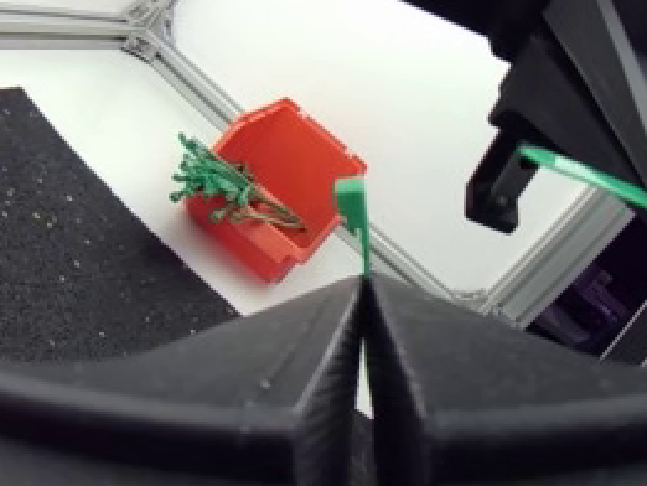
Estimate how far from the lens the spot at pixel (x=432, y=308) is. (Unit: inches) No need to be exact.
3 in

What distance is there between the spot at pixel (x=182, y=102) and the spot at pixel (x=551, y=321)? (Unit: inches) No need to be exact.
42 in

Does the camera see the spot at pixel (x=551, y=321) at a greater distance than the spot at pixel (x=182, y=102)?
Yes

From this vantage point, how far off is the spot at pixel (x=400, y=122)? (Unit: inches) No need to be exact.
32 in

